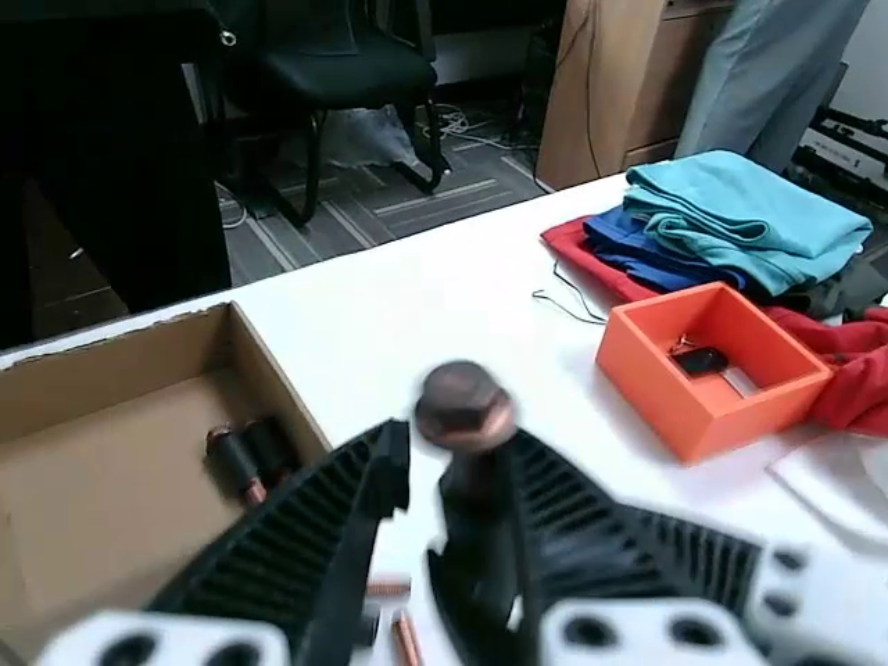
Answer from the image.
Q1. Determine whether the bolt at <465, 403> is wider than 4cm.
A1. No

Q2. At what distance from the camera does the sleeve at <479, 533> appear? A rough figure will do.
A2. 0.14m

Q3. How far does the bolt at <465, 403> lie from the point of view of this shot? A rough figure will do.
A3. 0.12m

